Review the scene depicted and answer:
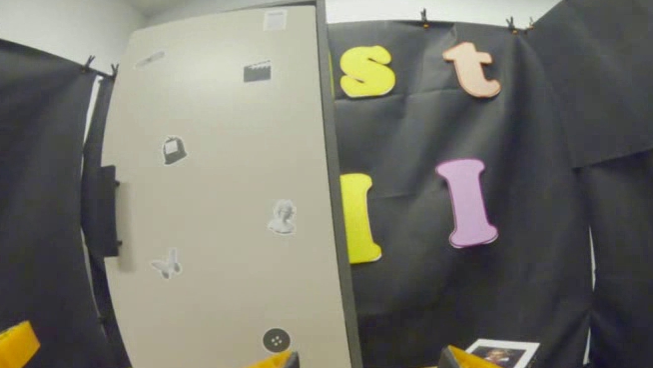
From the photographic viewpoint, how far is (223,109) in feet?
1.461

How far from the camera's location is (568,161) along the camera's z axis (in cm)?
79.0

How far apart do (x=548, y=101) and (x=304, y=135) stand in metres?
0.917

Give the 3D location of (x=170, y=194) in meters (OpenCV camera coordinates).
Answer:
(-0.220, 0.009, 0.412)

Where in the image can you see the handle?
(103,214)

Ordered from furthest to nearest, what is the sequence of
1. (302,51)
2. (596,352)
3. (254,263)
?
(596,352), (302,51), (254,263)

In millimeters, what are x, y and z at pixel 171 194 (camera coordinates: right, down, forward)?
(-218, 9, 412)

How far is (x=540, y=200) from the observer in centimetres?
79.2

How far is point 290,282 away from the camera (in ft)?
1.295

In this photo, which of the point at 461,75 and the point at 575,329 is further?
the point at 461,75

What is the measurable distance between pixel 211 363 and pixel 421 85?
1.026 meters

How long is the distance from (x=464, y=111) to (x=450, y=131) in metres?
0.098

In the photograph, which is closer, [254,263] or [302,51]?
[254,263]

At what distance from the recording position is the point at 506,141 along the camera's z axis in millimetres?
860

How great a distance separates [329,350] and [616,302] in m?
0.843

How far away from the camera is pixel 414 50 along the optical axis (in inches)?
41.05

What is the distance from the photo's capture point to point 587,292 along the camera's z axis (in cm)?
67.7

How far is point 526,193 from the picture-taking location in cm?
81.3
